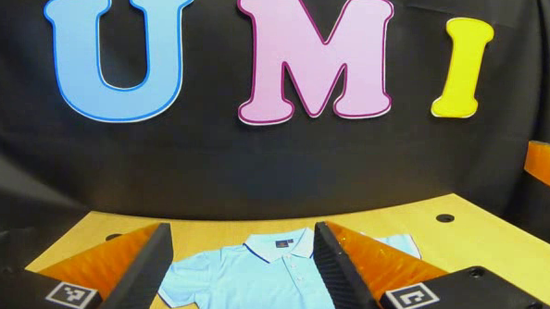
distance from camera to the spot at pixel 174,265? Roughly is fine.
Estimated at 22 in.
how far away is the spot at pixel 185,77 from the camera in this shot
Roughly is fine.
That's 21 in.
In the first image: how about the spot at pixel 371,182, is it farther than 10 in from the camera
yes
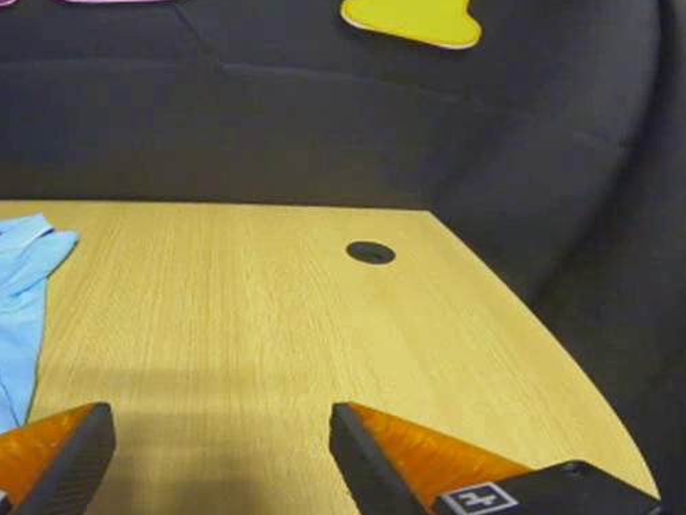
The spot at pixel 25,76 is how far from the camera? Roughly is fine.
The spot at pixel 25,76 sits about 13 in away.
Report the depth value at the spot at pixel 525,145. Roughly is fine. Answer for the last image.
Its depth is about 22 in.
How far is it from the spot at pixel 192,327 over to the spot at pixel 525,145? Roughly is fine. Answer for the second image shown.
That's roughly 21 in.
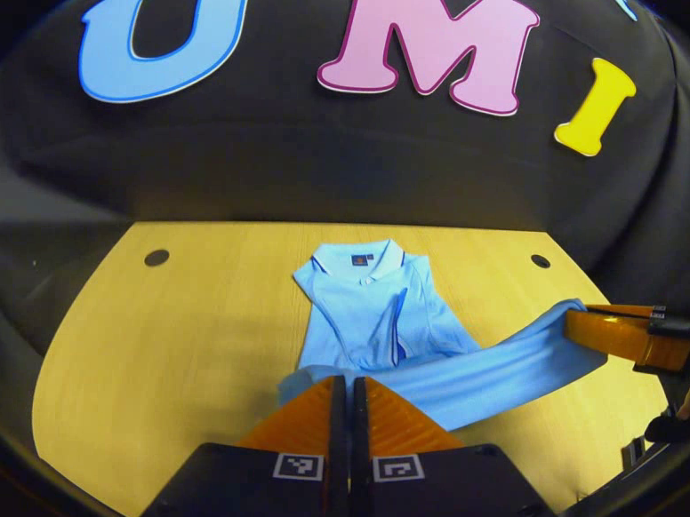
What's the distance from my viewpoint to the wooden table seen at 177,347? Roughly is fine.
The camera is 13 in from the wooden table seen at 177,347.
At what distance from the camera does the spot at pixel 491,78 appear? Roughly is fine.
It's roughly 13 in from the lens.
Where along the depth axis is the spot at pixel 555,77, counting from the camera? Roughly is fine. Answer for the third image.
It's roughly 12 in from the lens.
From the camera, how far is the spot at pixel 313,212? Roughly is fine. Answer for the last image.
22 in, roughly.
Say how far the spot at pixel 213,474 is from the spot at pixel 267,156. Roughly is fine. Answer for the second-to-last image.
Straight line: 17 in.
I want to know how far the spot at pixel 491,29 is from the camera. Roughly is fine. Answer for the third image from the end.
Approximately 24 in.
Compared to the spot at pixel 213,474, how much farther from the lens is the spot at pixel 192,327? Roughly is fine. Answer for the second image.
That's about 5 in.
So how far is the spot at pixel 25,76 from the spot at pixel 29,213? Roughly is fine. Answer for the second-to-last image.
approx 9 in
